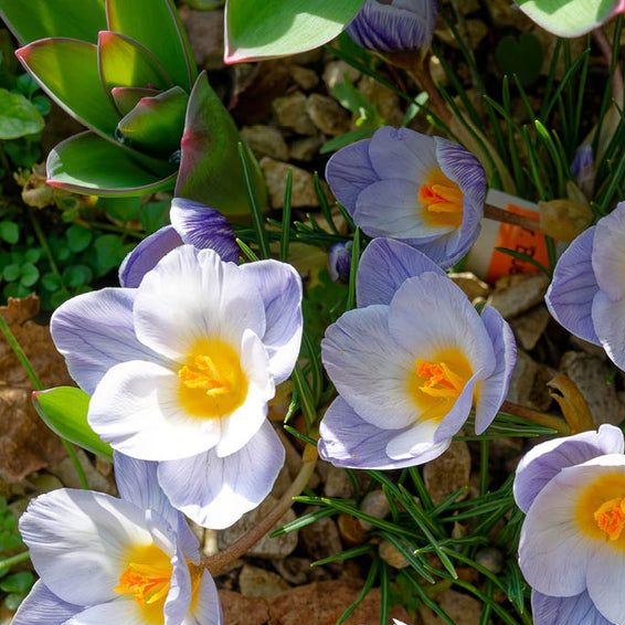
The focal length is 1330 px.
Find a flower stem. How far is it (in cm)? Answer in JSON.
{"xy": [263, 522], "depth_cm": 29.6}
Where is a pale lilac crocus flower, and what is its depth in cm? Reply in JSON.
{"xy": [190, 374], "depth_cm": 27.6}
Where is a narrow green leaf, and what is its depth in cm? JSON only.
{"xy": [104, 168], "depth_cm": 31.6}
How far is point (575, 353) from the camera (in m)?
0.351
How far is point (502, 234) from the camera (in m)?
0.340
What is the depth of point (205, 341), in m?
0.279
